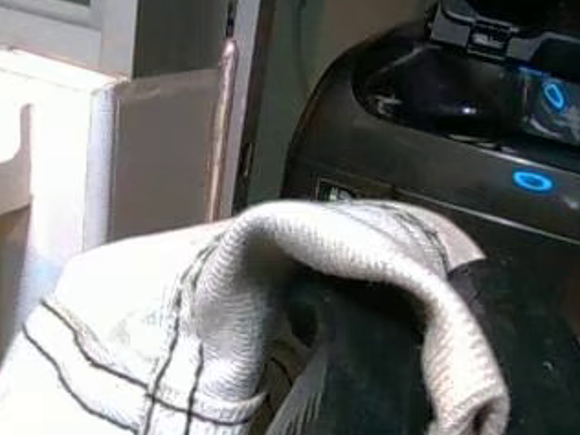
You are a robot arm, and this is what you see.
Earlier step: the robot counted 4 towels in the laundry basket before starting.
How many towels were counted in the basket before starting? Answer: 4 towels
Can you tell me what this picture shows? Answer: A pale fabric with dark lines is bunched up in front of a glossy black appliance with glowing blue lights, with a pale cabinet-like surface to the left.
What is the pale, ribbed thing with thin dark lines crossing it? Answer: A cloth
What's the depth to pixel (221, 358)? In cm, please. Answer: Estimated at 9.4cm.
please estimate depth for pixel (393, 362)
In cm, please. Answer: It's 7.0cm away.
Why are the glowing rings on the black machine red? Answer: They aren't red; the glowing rings are blue.
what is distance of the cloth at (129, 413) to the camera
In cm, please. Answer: Somewhere near 9.6cm.
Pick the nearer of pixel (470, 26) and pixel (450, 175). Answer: Pixel (450, 175) is closer.
